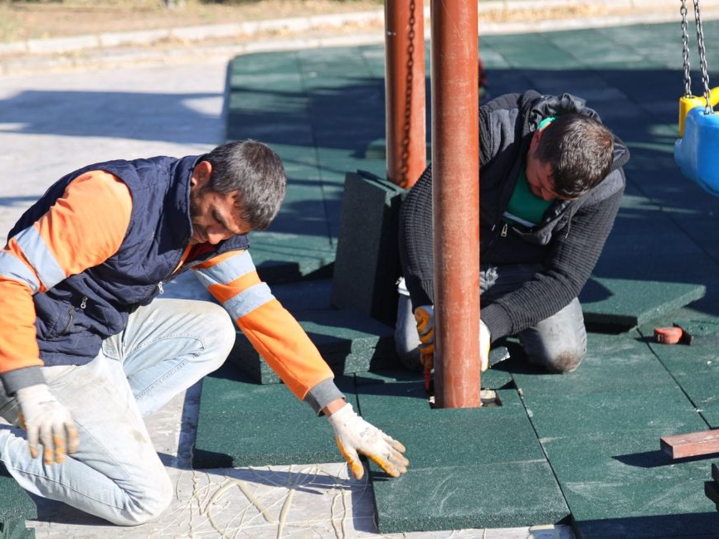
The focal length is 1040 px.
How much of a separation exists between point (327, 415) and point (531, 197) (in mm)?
1376

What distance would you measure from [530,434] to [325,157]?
4517 millimetres

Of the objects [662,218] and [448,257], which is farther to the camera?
[662,218]

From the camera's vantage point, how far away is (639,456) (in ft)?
12.5

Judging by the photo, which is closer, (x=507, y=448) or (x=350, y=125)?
(x=507, y=448)

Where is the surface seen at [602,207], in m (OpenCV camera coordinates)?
(1.02, -0.26, 4.37)

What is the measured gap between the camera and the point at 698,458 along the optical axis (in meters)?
3.78

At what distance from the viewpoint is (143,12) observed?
15.3 meters

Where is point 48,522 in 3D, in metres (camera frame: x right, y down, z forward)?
(-1.07, 0.87, 3.60)

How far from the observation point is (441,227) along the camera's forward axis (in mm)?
3836

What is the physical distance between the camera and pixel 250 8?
49.7 ft

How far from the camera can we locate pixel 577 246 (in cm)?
443

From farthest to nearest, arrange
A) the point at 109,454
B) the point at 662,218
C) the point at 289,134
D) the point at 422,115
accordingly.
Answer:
the point at 289,134 > the point at 662,218 > the point at 422,115 > the point at 109,454

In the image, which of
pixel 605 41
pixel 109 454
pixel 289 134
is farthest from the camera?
pixel 605 41

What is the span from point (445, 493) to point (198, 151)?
17.7 ft

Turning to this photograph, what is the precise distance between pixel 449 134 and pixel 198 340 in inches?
47.7

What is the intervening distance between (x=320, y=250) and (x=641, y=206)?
221cm

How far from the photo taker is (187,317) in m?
3.96

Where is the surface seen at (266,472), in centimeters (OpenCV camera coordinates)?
(-35, 76, 389)

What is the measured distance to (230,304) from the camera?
3.66 metres

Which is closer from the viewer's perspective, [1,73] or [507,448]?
[507,448]

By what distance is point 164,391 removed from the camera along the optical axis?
12.9ft

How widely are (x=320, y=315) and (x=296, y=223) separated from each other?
1.78 meters
